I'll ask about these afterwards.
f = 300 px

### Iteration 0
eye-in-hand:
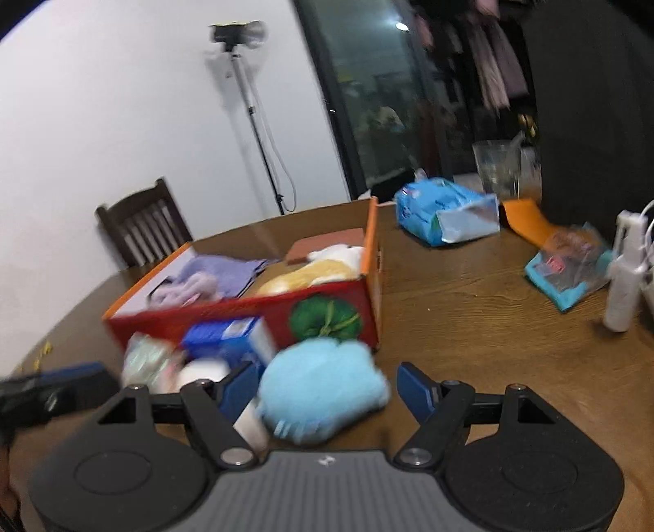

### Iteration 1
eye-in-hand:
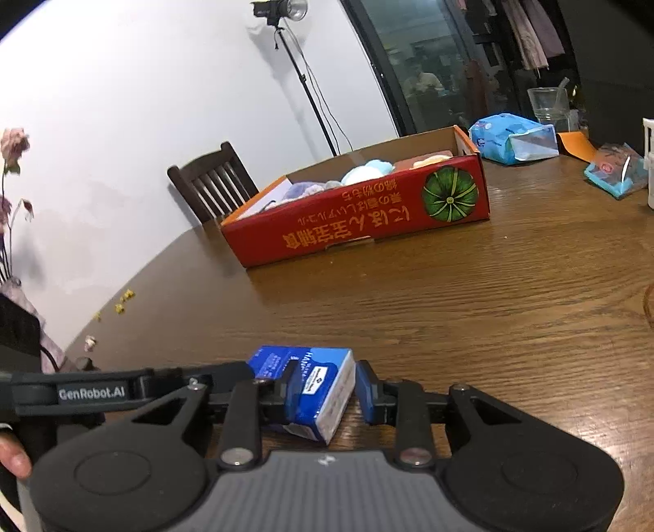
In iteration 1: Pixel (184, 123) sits 96.7 centimeters from the camera.
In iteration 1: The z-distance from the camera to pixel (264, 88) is 146.8 centimeters.
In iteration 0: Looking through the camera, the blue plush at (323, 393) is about 17.9 centimeters away.
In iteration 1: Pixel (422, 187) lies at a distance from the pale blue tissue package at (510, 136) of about 22.7 centimeters.
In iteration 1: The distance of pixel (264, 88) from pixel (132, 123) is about 100.3 centimeters.
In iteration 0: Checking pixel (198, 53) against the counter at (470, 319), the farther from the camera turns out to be pixel (198, 53).
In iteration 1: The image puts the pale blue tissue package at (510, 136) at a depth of 33.6 centimeters.
